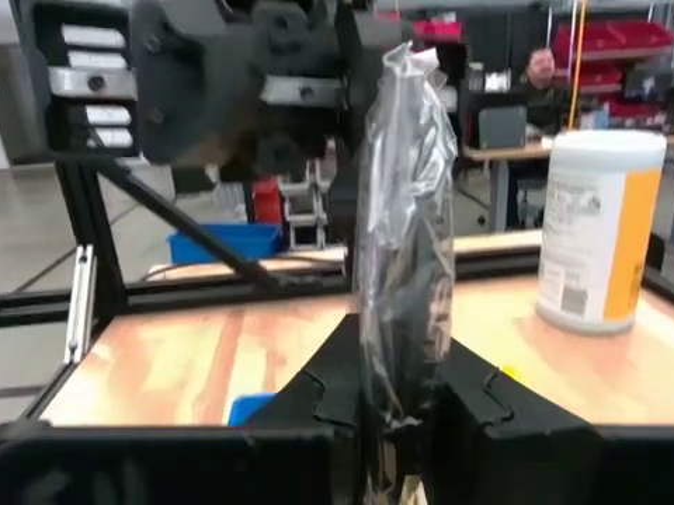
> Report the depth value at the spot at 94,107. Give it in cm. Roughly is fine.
It's roughly 17 centimetres from the lens.
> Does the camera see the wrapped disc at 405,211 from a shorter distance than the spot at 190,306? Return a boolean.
True
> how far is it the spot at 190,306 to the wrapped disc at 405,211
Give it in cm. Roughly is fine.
Best guess: 61 centimetres.
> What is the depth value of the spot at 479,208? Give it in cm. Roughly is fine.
371 centimetres from the camera.
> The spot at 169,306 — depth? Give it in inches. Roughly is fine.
Somewhere near 25 inches.
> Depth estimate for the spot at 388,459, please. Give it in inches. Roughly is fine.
I'd say 3 inches.
